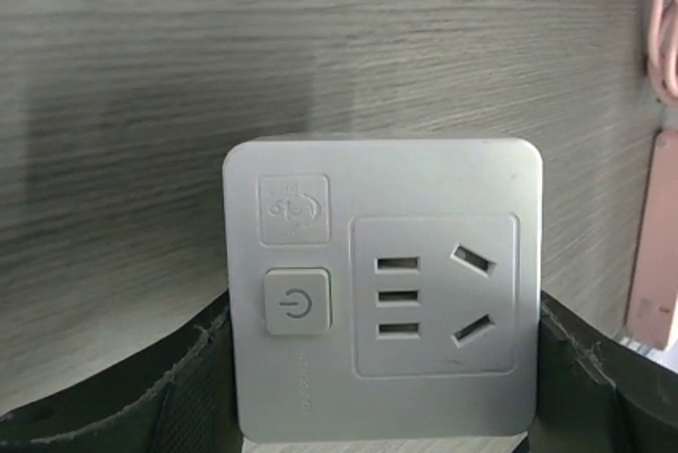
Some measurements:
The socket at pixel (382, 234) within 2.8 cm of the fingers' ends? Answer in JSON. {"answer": false}
